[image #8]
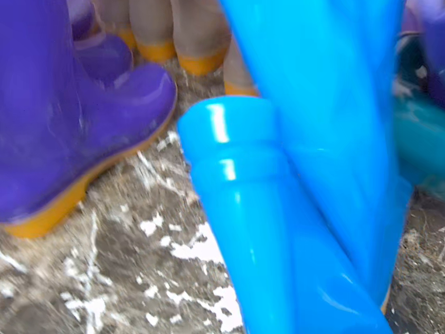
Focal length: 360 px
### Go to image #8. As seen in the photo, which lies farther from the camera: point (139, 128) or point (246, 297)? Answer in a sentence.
I think point (139, 128).

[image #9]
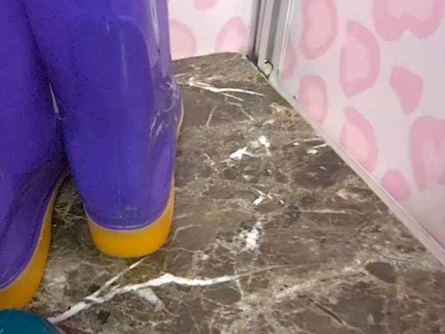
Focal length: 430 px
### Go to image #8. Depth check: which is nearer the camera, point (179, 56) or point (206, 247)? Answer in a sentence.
That would be point (206, 247).

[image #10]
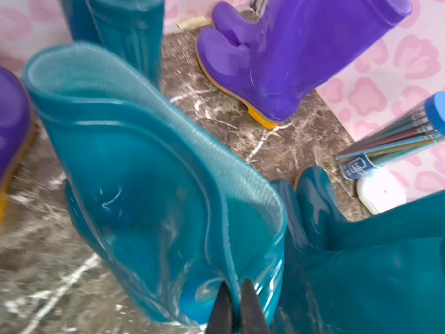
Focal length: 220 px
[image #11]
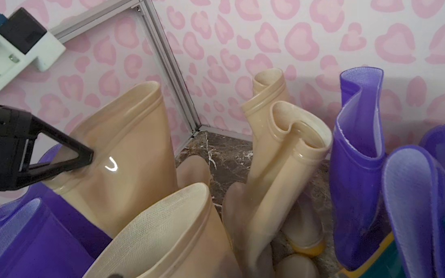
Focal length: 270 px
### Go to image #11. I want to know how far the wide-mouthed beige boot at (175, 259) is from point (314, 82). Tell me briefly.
Close to 45.3 cm.

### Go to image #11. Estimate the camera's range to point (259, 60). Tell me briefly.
61.1 cm from the camera.

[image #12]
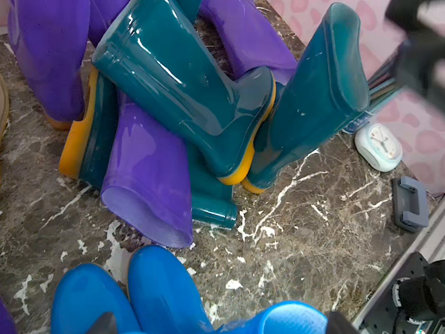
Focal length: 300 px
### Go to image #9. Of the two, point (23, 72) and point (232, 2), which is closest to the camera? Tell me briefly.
Point (23, 72), I think.

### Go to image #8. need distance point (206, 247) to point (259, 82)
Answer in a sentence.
My estimate is 23.1 cm.

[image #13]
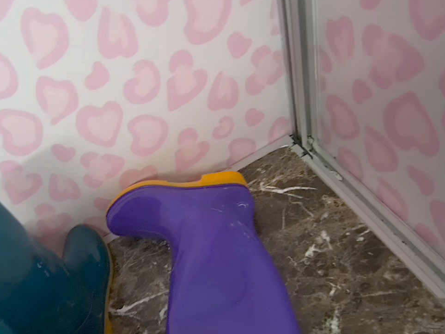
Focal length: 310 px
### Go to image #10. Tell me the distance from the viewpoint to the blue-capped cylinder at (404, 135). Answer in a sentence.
The depth is 33.7 cm.

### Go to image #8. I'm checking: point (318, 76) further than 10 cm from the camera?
Yes

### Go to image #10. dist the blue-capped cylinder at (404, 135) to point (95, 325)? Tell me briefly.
Close to 52.2 cm.

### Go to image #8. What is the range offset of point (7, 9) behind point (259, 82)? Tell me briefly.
By about 11.4 cm.

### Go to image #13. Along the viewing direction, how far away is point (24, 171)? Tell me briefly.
Around 43.5 cm.

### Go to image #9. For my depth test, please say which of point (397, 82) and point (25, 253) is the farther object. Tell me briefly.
Looks like point (397, 82).

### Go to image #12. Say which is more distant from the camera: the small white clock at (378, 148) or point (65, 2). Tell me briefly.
The small white clock at (378, 148).

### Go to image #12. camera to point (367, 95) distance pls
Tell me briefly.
Looks like 31.8 cm.

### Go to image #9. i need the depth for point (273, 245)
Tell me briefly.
Close to 29.9 cm.

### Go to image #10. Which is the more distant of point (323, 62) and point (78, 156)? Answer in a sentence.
Point (323, 62) is further.

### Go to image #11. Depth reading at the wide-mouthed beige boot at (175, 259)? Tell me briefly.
Roughly 22.9 cm from the viewpoint.

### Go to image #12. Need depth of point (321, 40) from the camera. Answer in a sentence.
I'd estimate 36.4 cm.

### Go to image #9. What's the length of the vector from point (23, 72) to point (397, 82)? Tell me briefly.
Somewhere around 32.0 cm.

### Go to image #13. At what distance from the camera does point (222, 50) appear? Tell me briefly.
48.1 cm, roughly.

